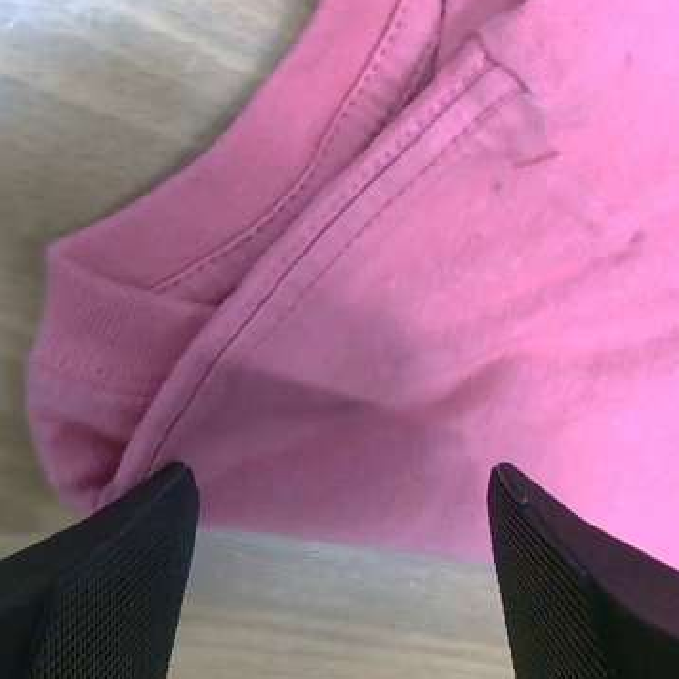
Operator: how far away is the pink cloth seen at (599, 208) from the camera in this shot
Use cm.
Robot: 16.9 cm.
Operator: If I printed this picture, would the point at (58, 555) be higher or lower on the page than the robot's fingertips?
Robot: Lower.
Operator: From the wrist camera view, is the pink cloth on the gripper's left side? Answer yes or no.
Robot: No.
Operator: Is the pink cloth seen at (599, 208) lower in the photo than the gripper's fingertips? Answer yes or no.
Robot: No.
